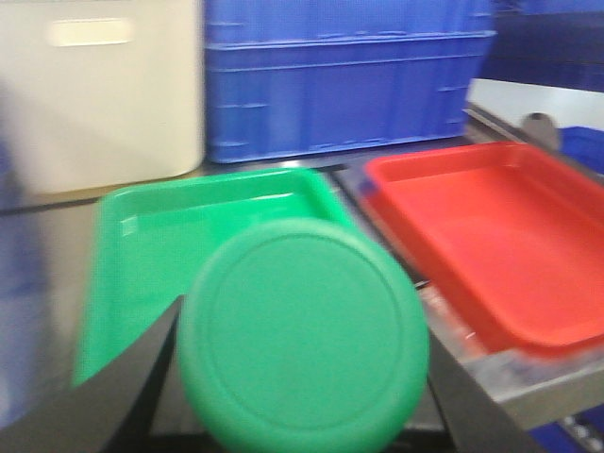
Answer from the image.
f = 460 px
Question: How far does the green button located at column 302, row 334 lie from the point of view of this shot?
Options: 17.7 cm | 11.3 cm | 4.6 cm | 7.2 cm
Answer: 7.2 cm

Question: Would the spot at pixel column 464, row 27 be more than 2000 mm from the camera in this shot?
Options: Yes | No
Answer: No

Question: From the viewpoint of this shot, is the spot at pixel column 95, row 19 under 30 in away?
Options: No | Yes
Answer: Yes

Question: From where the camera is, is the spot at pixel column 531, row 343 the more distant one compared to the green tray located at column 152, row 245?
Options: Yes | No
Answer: No

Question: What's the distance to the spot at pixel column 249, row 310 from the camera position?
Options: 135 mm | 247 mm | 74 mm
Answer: 74 mm

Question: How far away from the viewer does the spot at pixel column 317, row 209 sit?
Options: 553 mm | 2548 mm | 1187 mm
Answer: 553 mm

